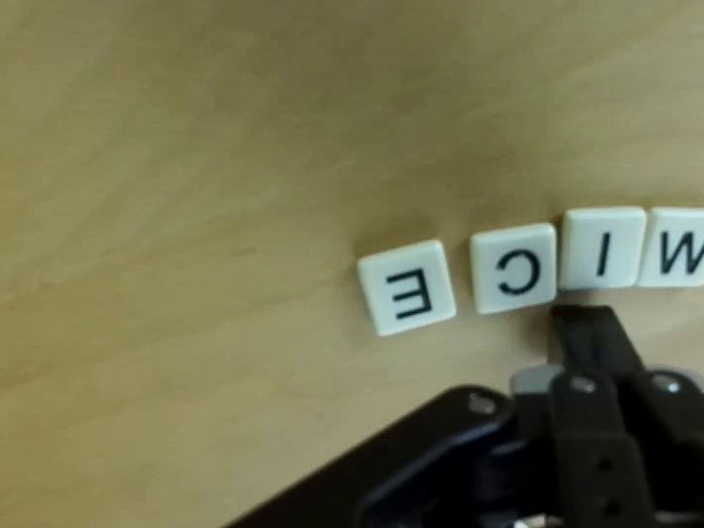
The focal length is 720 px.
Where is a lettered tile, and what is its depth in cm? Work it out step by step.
Pixel: (405, 278)
Edges: (366, 298), (449, 277)
Size in the image = sqrt((449 - 366)^2 + (298 - 277)^2) = 86 px
True size: about 1.8 cm
Depth = focal length * true size / size in the image = 720 * 1.8 / 86 = 15.1 cm
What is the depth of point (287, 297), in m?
0.153
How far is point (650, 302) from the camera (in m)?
0.175
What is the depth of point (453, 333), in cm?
16.7
